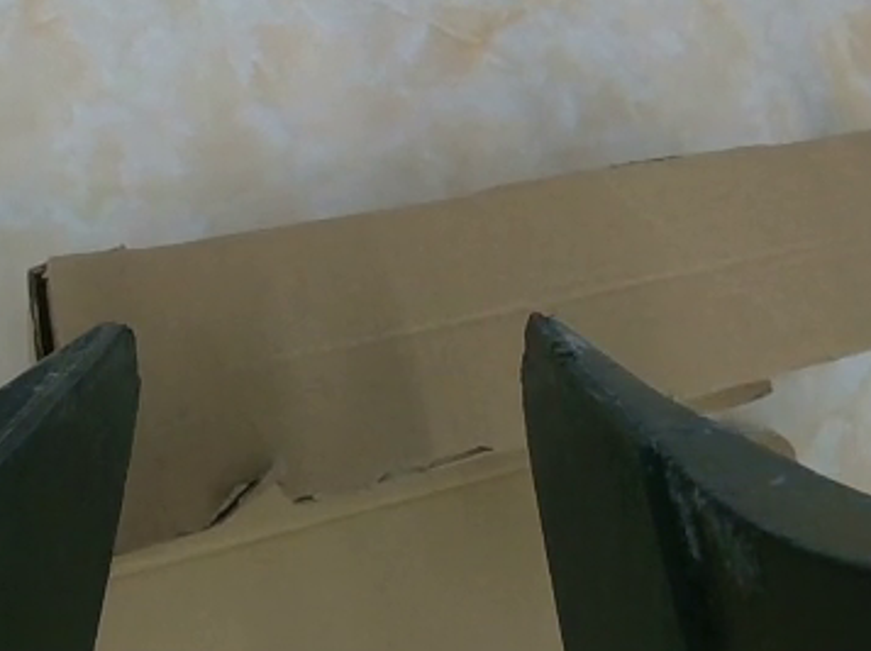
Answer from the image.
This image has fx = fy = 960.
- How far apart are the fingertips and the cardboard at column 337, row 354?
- The straight-line distance between the gripper tips and the cardboard at column 337, row 354 is 5.0 centimeters.
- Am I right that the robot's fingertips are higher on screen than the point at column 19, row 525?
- Yes.
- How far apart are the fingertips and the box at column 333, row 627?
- The straight-line distance between the gripper tips and the box at column 333, row 627 is 24.5 centimeters.
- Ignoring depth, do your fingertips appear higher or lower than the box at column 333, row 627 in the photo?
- The fingertips are higher in the photo.
